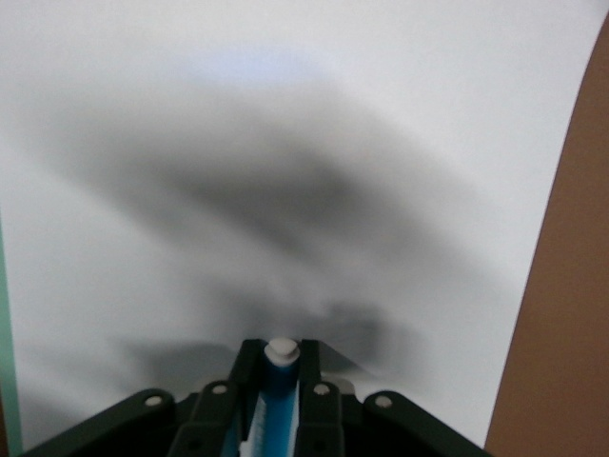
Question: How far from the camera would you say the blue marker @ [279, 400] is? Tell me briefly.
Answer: The camera is 6.0 inches from the blue marker @ [279, 400].

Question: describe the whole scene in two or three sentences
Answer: most of the view is a white, paper-like surface with blurry grey shadows across it. at the bottom, black gripper fingers hold a blue cylindrical object with a white end. there's a brown area along the right side and a strip of green at the left edge.

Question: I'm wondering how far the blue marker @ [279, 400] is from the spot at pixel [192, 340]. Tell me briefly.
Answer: Just about 1.7 inches.

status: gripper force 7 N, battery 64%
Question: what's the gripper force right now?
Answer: 7 N

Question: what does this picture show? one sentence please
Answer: a black gripper holds a blue, marker-like object with a white end in front of a plain white surface with soft shadows on it.

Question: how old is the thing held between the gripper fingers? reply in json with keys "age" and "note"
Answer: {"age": null, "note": "can't tell its age from a photo"}

